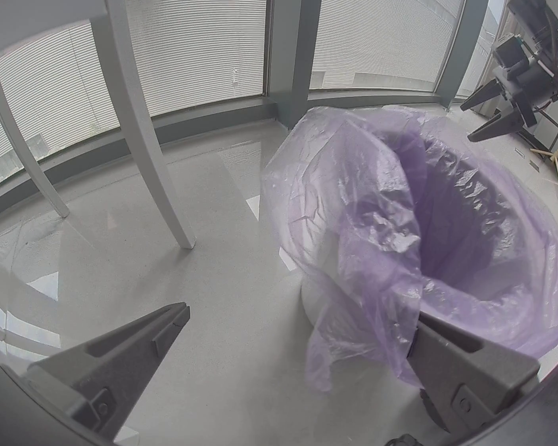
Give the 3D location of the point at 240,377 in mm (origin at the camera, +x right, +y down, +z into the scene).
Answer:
(-52, 215, 248)

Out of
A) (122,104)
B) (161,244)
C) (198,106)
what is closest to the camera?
(122,104)

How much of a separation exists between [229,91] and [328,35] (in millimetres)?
430

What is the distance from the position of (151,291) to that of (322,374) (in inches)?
11.42

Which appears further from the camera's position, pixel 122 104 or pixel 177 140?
pixel 177 140

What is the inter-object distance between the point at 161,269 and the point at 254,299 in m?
0.17

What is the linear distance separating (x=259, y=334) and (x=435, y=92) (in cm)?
179.2

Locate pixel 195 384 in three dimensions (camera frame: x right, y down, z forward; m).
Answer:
(-0.113, 0.226, 0.233)

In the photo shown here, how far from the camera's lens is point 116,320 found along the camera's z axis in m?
0.26

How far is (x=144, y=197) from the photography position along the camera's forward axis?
41.1cm

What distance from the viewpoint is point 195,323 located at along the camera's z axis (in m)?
0.28

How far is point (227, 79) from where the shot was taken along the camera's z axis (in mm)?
545

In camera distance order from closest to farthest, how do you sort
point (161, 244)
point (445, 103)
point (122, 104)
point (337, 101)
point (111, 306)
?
1. point (122, 104)
2. point (111, 306)
3. point (161, 244)
4. point (337, 101)
5. point (445, 103)

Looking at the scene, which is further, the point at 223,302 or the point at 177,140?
the point at 177,140

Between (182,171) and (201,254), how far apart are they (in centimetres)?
23.8

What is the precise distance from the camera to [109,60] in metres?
0.11

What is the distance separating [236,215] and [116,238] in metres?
0.25

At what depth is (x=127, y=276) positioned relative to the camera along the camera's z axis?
305 millimetres

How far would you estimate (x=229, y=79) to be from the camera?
1.805 ft

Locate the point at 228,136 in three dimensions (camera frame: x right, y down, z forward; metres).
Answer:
(-0.151, -0.256, 0.570)

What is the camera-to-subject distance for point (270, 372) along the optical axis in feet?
0.83

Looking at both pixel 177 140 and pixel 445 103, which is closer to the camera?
pixel 177 140

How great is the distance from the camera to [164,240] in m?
0.36
